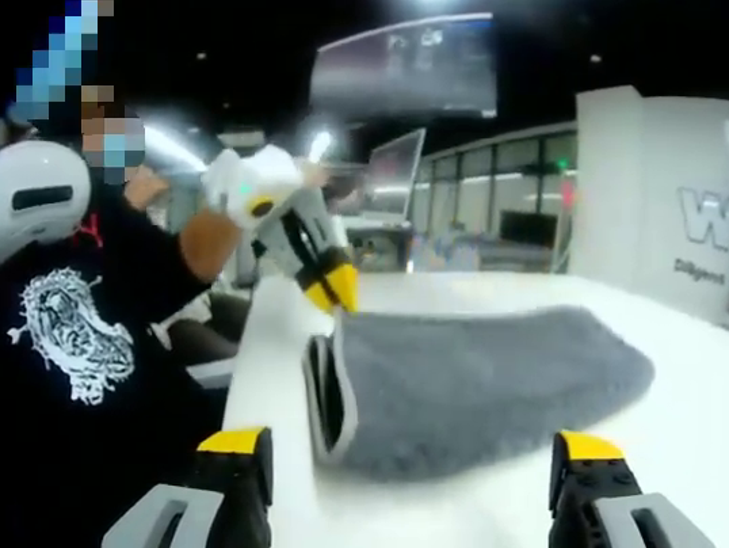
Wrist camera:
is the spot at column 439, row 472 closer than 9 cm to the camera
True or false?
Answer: false
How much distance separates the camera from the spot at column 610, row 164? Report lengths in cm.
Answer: about 175.1 cm
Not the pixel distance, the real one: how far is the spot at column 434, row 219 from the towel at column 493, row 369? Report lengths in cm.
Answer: about 566.2 cm
